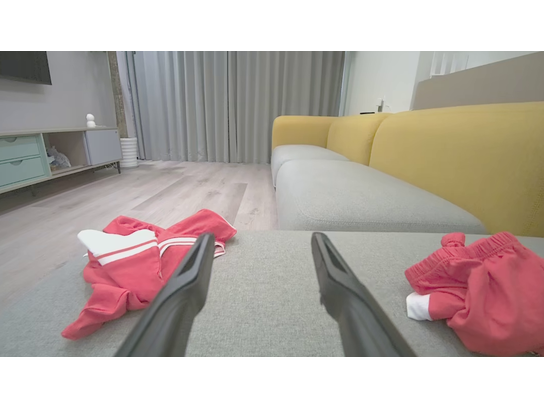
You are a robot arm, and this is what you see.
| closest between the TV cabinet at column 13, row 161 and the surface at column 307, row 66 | the TV cabinet at column 13, row 161 |
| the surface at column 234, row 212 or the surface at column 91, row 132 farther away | the surface at column 91, row 132 |
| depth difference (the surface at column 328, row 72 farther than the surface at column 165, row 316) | 347cm |
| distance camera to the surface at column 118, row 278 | 26cm |
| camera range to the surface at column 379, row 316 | 7cm |
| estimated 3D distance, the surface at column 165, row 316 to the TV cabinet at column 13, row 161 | 222cm |
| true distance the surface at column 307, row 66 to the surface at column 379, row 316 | 394cm |
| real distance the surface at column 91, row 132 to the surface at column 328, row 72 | 298cm |
